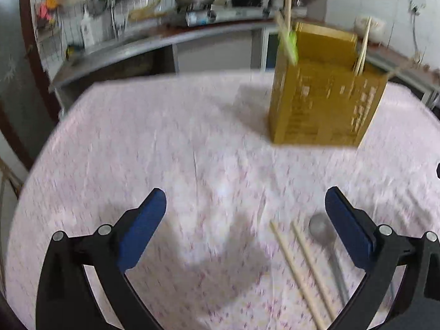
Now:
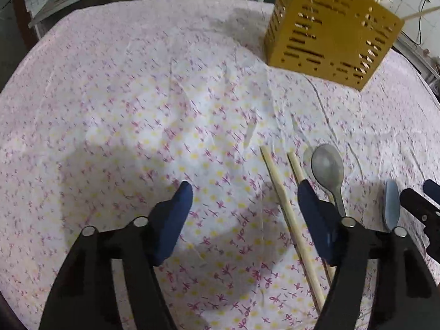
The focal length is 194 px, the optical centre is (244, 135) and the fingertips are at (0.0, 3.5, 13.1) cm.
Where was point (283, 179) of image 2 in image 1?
[288, 242]
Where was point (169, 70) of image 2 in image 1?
[193, 164]
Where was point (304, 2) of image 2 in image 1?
[295, 89]
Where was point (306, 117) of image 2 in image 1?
[306, 189]
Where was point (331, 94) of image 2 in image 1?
[329, 160]
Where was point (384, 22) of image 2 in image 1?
[368, 86]
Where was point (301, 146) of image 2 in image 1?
[301, 215]
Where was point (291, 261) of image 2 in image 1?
[295, 298]
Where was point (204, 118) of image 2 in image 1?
[226, 203]
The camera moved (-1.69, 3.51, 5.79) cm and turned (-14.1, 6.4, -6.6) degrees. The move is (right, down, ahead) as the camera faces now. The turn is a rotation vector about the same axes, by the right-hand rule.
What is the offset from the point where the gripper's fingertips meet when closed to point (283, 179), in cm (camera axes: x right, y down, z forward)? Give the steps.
Match in image 1: (288, 242)
Lens distortion: too large to triangulate
Estimated depth ≈ 14.9 cm
Right of the camera = (x − centre x) × depth ÷ focal length = (283 − 244) × 14.9 ÷ 194 = 3.0 cm
Down from the camera = (y − centre y) × depth ÷ focal length = (179 − 135) × 14.9 ÷ 194 = 3.4 cm
Offset = (right, down, depth) − fingertips = (3.0, 3.4, 14.9) − (0.0, 3.5, 13.1) = (3.0, -0.1, 1.8) cm
Between the fingers? no
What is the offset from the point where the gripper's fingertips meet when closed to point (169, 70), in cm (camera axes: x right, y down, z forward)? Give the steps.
Match in image 1: (193, 164)
Lens distortion: too large to triangulate
Estimated depth ≈ 18.6 cm
Right of the camera ≈ -7.9 cm
Down from the camera ≈ -6.9 cm
Offset = (right, down, depth) − fingertips = (-7.9, -6.9, 18.6) − (0.0, 3.5, 13.1) = (-7.9, -10.4, 5.5) cm
Between the fingers? no
